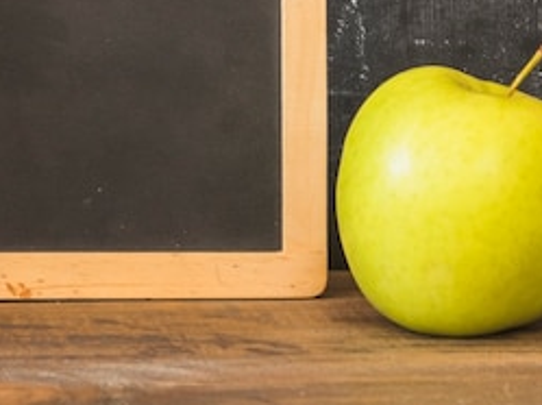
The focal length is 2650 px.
Estimate the distance from the camera to the surface at (18, 186). Round it. Say it as you would aloud. Ninety centimetres.
Depth estimate for the surface at (42, 205), please. Round it. Say it as you would aloud. Ninety centimetres.
Distance of the green apple at pixel (464, 201) from the lens? Round it. Say it as you would aloud. Eighty-two centimetres.
dist the green apple at pixel (464, 201) to the surface at (18, 186)? Round it. Say it as you would aloud. Sixteen centimetres.
what depth is the surface at (9, 5) at
Round it. Say it as you would aloud. Ninety centimetres.
How far is it from the surface at (458, 103) over to the surface at (42, 205)? Round it. Say it as you would aloud. Fifteen centimetres.
Estimate depth: the surface at (458, 103). Round it. Say it as you would aloud. Eighty-three centimetres.
